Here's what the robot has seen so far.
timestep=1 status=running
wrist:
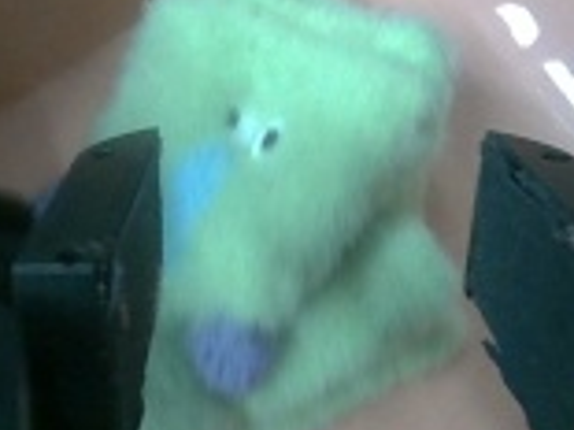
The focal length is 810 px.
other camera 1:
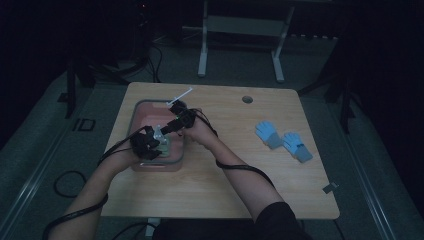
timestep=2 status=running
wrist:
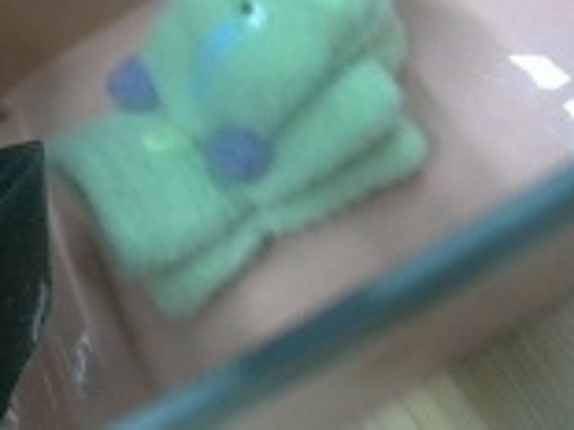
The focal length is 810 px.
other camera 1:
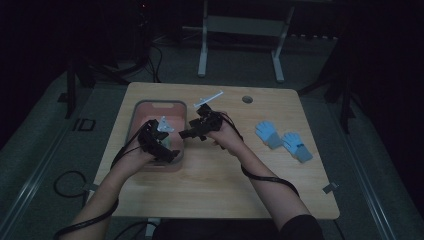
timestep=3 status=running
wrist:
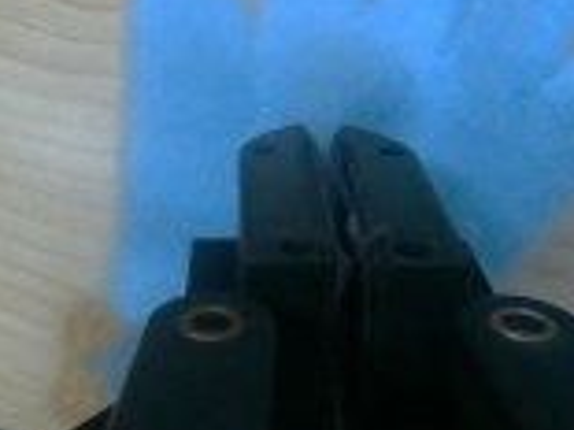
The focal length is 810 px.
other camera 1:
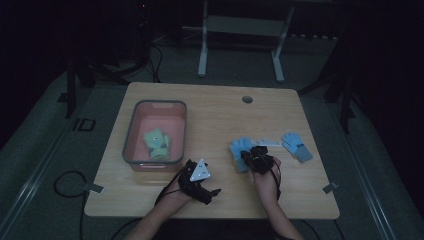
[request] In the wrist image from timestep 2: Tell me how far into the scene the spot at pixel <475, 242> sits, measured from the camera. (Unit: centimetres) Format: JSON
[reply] {"answer_cm": 13.6}
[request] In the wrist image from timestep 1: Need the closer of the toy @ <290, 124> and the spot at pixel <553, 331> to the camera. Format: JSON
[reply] {"answer": "spot at pixel <553, 331>"}
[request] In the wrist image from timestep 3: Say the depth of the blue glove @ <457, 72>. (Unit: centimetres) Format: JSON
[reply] {"answer_cm": 16.4}
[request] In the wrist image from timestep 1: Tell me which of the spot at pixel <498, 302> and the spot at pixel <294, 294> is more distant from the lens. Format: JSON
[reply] {"answer": "spot at pixel <294, 294>"}
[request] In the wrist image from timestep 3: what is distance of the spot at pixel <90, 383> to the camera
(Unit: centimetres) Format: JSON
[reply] {"answer_cm": 14.6}
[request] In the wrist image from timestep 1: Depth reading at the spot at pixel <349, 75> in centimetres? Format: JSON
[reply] {"answer_cm": 14.9}
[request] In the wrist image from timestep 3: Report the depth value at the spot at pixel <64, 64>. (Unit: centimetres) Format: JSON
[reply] {"answer_cm": 18.0}
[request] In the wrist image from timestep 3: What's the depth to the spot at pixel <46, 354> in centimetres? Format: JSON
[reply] {"answer_cm": 15.0}
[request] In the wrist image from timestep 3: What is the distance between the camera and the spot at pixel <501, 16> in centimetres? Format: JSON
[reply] {"answer_cm": 16.9}
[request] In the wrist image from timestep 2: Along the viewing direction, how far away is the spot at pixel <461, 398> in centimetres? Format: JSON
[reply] {"answer_cm": 21.3}
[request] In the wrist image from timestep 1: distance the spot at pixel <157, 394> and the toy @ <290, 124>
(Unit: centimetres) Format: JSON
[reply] {"answer_cm": 5.8}
